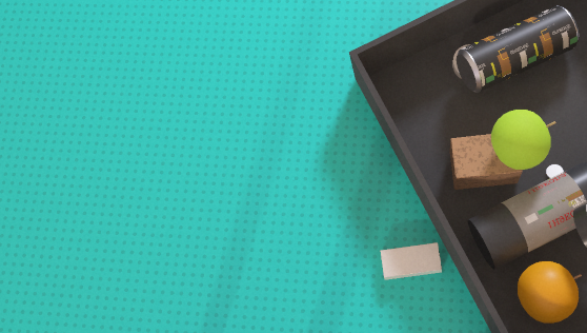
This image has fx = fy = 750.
Operator: What's the depth of the bottle near x=559, y=202 in this frame? [cm]
Robot: 76.7
Operator: Can you measure the bottle near x=559, y=202 to the point at x=465, y=84? [cm]
Robot: 19.3
Operator: The point at x=465, y=84 — depth? [cm]
Robot: 88.5
Operator: If I'm looking through this camera, how far away is the point at x=324, y=265? [cm]
Robot: 85.5
Operator: depth check: the point at x=352, y=145 vs the point at x=499, y=122, which is farther
Robot: point at x=352, y=145
Operator: Check whether the distance from the camera to the point at x=404, y=55 exceeds 200 cm. (Y/N)
Robot: N.
Operator: how far apart the point at x=499, y=122 and the point at x=412, y=168
[cm]
Robot: 10.1
Operator: How much distance lies between the point at x=404, y=55 and the point at x=352, y=145, point to point? [cm]
Robot: 12.5
